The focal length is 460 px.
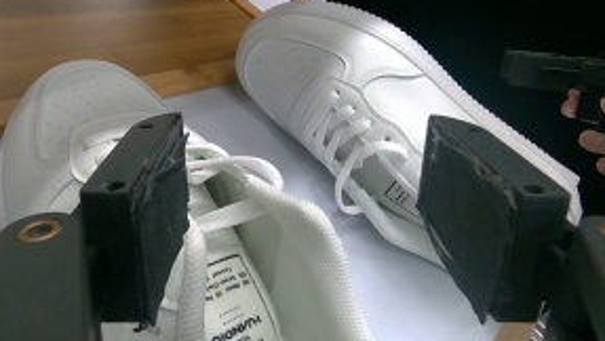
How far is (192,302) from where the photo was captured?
4.71 inches

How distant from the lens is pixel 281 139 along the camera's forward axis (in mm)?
363

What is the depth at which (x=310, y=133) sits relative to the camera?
0.325 metres

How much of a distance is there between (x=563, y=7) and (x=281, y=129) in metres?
0.983

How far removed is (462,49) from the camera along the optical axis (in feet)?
3.953

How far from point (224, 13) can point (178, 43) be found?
10.1 centimetres

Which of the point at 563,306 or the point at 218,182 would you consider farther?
the point at 218,182

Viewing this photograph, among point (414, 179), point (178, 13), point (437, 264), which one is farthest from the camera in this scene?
point (178, 13)

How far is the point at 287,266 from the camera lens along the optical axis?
0.595 ft

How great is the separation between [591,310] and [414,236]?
254mm

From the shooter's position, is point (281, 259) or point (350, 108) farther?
point (350, 108)

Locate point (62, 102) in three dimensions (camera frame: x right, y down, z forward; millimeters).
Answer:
(-118, -33, 216)

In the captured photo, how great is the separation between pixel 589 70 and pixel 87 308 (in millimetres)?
363

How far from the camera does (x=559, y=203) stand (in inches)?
3.06

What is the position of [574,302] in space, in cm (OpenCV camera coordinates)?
(4.2, 2.0, 7.3)

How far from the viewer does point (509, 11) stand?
44.18 inches

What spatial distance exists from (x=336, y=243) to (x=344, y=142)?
0.509ft

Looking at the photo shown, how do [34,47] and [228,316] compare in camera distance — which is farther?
[34,47]

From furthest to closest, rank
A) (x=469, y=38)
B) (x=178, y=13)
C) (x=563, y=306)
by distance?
(x=469, y=38) → (x=178, y=13) → (x=563, y=306)

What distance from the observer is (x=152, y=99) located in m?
0.244

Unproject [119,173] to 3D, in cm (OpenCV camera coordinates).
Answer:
(-3.2, 0.1, 7.9)

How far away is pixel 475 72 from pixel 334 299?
3.827 ft

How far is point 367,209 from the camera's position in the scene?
30.6cm
